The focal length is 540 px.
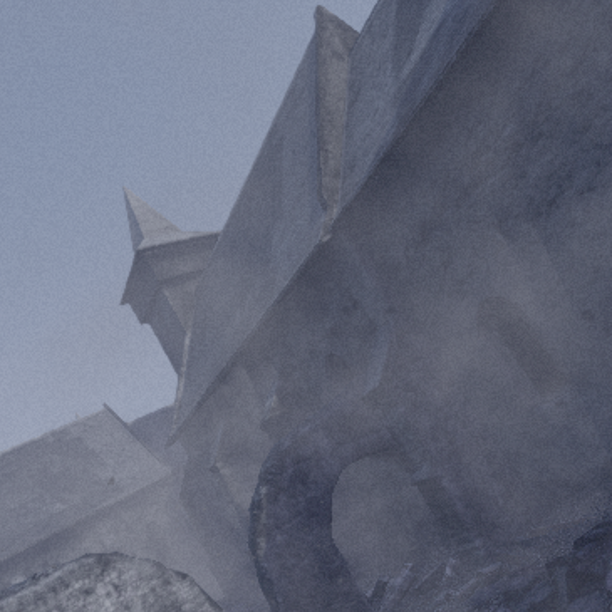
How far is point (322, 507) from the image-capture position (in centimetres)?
954

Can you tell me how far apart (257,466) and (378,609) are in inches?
317

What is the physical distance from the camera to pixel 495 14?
27.8ft

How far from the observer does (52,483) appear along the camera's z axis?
88.2 feet

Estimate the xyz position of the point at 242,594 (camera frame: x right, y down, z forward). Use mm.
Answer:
(-2491, 11264, 19264)

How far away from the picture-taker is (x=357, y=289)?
11.6 metres

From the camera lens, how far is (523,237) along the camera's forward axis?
9.09 metres

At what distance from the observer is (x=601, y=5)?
773 centimetres

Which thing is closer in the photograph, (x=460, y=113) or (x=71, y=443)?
(x=460, y=113)

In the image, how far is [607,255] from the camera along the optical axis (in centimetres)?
824

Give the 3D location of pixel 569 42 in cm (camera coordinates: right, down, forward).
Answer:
(345, -338, 807)

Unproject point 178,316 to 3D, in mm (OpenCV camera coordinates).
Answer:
(-5738, 567, 23891)

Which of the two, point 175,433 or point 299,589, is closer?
point 299,589

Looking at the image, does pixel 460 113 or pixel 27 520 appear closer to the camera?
pixel 460 113

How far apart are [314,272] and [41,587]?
8.34 meters

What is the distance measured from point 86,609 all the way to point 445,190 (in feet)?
31.1

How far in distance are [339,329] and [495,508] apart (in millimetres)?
4983

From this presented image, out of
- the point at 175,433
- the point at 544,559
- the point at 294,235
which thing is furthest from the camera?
the point at 175,433

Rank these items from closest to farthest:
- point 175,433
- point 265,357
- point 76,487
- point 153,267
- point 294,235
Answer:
point 294,235 < point 265,357 < point 175,433 < point 153,267 < point 76,487

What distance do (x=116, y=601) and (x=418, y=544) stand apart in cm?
706

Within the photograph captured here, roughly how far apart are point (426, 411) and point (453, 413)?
650mm

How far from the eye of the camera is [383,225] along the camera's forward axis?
438 inches

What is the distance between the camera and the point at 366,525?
512 inches
